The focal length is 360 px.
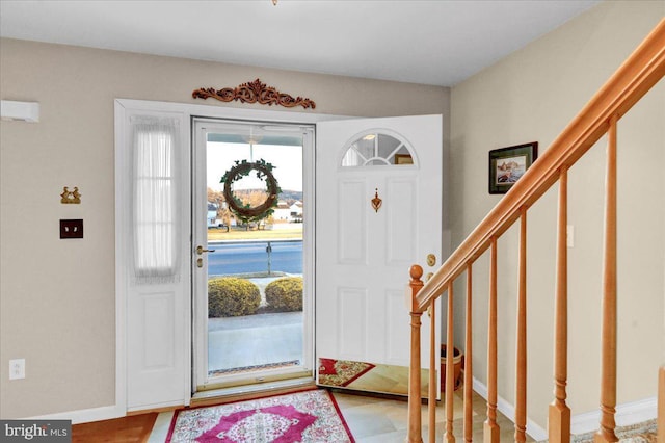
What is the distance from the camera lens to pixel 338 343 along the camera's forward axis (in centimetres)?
277

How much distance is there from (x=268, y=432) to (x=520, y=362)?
6.05 ft

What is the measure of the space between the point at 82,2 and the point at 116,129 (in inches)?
29.6

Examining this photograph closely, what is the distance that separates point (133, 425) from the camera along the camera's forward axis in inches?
91.5

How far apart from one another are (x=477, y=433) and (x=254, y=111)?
262 cm

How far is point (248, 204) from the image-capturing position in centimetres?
283

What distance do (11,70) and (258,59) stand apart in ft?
4.90

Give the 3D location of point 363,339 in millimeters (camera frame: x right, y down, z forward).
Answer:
(231, 891, 2736)

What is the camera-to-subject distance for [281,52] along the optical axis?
2445mm

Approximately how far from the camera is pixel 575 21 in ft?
6.52

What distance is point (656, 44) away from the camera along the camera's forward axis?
24.2 inches

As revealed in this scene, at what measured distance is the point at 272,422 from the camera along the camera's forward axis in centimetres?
234

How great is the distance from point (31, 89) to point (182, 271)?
1.46m

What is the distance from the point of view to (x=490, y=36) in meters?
2.23

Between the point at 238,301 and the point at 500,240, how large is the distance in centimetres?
202

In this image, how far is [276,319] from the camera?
118 inches

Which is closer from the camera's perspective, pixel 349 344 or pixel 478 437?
pixel 478 437

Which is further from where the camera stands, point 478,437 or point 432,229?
point 432,229

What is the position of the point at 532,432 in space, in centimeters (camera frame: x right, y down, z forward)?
(123, 130, 223)

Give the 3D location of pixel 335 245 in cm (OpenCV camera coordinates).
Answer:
(2, 19, 278)

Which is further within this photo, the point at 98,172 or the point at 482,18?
the point at 98,172
